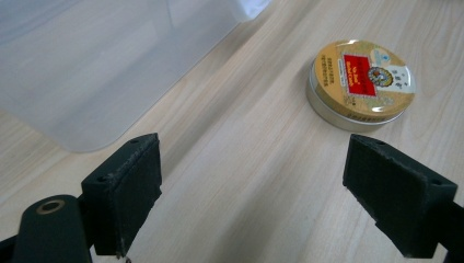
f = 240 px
<question>Looking at the picture, what's the actual width of the round tin?</question>
<answer>6.6cm</answer>
